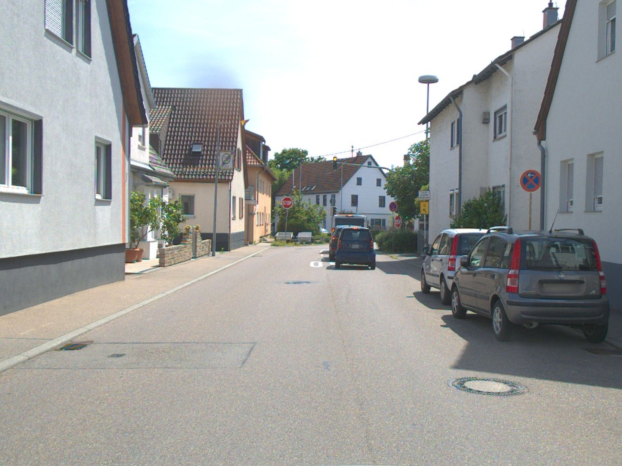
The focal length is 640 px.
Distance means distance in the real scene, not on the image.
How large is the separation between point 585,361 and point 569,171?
318 inches

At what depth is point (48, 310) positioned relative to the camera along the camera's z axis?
1117 cm

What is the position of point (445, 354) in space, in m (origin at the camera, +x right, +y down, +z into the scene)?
(1.66, 1.43, 7.93)

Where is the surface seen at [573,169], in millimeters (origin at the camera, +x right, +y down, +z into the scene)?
(6060, -1410, 14637)

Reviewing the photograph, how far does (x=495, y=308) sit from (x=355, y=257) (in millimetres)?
14841

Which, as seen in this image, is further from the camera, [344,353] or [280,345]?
[280,345]

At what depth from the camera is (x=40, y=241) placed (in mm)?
11544

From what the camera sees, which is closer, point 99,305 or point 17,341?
point 17,341

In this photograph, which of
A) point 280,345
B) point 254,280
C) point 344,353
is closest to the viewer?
point 344,353

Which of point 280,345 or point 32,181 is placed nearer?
point 280,345

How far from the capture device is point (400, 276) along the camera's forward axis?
816 inches

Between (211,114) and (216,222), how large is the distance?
705 cm

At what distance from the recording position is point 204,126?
39280 millimetres

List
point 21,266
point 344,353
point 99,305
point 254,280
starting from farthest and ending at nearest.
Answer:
1. point 254,280
2. point 99,305
3. point 21,266
4. point 344,353

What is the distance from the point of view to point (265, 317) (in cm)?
1100

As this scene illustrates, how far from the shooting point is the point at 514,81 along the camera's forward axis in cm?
2231

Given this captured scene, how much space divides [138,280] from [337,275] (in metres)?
6.27

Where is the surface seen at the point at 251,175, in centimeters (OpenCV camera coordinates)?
(-487, -453, 5303)

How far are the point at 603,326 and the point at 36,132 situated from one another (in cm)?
976

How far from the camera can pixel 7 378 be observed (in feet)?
21.8

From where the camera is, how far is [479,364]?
7274 millimetres

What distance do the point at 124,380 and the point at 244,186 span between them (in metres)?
38.5

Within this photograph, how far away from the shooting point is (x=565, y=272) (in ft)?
28.5
